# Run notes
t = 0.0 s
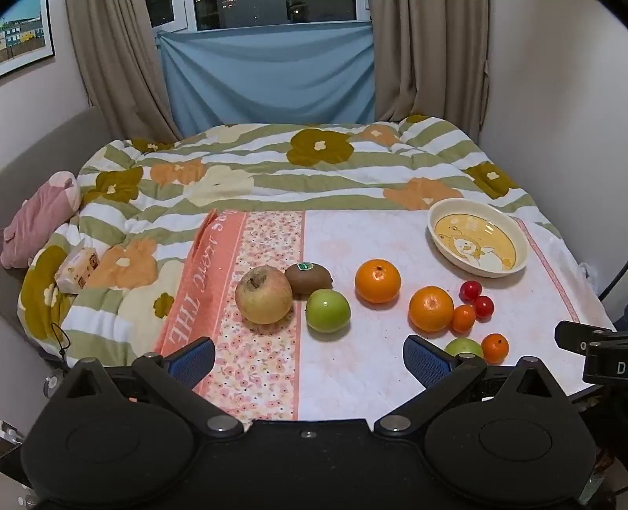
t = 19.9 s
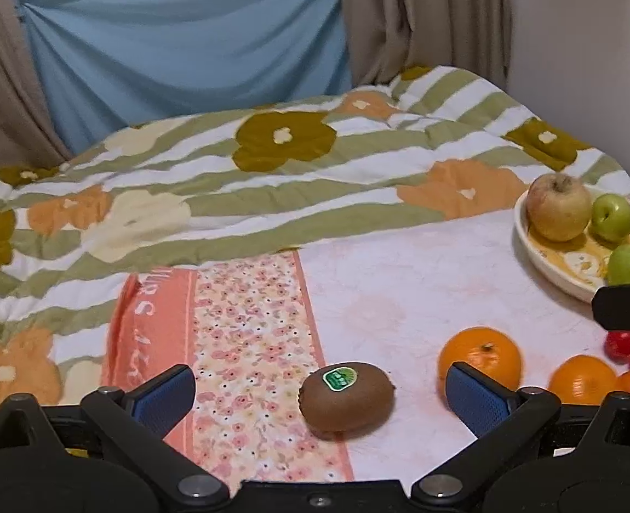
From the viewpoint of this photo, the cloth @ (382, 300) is 358 mm away.
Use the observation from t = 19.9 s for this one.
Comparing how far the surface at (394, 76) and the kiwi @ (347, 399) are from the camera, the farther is the surface at (394, 76).
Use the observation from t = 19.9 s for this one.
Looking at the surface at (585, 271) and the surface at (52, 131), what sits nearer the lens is the surface at (585, 271).
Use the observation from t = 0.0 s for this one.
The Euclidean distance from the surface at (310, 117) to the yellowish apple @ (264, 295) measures 1459 mm.
